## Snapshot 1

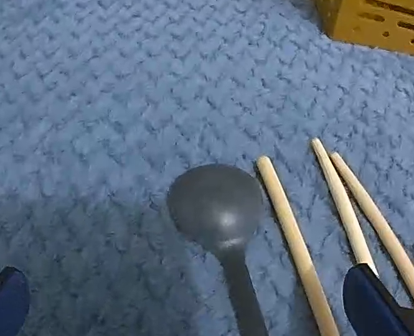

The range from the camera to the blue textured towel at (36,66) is 20 centimeters.
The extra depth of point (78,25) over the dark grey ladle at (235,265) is 8 centimeters.
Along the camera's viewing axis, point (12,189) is 15 centimeters out.
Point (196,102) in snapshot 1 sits 19 centimeters from the camera.
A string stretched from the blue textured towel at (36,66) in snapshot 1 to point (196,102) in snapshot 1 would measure 9 centimeters.
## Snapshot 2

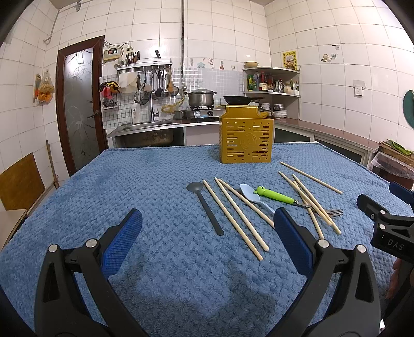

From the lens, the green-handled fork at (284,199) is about 27 centimeters away.
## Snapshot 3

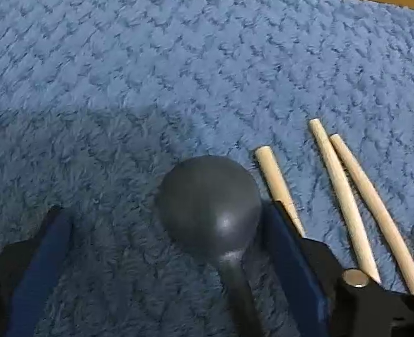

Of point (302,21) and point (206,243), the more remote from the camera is point (302,21).
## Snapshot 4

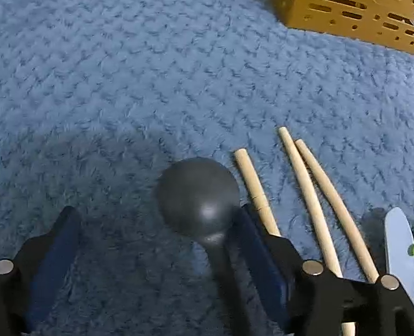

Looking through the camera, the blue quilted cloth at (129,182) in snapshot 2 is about 36 centimeters away.
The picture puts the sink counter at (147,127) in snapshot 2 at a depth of 119 centimeters.
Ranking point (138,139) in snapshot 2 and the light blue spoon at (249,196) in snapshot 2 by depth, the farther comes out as point (138,139) in snapshot 2.
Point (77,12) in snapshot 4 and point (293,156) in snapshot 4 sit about 18 centimeters from each other.
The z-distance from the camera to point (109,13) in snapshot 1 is 23 centimeters.
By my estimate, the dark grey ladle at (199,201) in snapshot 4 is 12 centimeters from the camera.
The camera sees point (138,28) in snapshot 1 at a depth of 22 centimeters.
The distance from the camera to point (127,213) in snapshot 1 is 15 centimeters.
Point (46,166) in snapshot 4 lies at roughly 13 centimeters from the camera.
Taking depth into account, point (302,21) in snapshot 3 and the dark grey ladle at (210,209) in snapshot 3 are 12 centimeters apart.
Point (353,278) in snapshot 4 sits 12 centimeters from the camera.
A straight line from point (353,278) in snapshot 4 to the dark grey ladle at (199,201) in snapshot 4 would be 9 centimeters long.
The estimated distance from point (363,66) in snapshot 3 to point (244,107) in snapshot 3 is 7 centimeters.
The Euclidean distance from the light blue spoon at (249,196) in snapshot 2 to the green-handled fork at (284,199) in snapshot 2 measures 7 centimeters.
